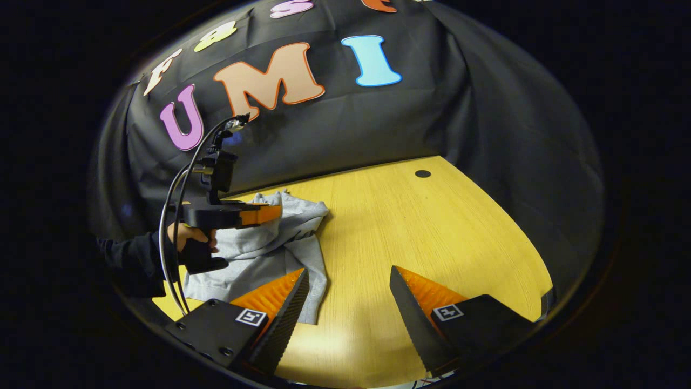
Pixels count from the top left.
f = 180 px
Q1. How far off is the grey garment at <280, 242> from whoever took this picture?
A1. About 364 mm.

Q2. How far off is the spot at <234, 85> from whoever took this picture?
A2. About 415 mm.

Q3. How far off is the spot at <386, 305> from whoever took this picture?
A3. About 228 mm.

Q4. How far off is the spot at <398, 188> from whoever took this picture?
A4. About 513 mm.

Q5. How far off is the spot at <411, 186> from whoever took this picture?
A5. About 505 mm.

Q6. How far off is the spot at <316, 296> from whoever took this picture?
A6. About 257 mm.

